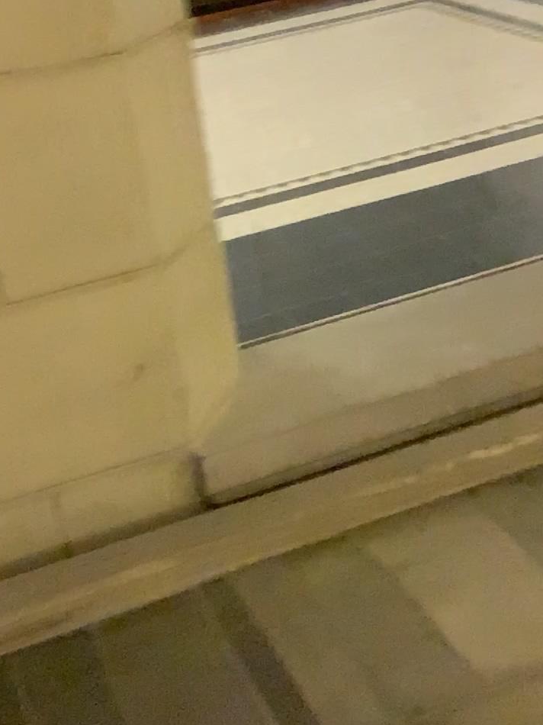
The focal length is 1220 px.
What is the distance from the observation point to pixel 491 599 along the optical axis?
6.96ft

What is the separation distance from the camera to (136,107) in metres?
2.13

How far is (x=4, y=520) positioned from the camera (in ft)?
7.79

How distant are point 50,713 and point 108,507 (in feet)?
1.73

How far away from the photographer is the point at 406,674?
1.99 m

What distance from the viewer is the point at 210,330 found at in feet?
7.97

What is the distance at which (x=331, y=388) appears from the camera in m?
2.57

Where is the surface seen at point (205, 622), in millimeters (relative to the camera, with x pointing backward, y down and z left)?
(-2169, 461, 117)

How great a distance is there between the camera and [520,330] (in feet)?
8.91

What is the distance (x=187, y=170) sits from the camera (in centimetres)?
224

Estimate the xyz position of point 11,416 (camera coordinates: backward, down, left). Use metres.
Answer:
(-2.29, 0.10, 0.49)

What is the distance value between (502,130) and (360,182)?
68cm

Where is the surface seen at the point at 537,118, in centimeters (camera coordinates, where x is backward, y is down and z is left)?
(-445, -89, -97)

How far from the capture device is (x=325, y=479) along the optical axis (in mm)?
2426
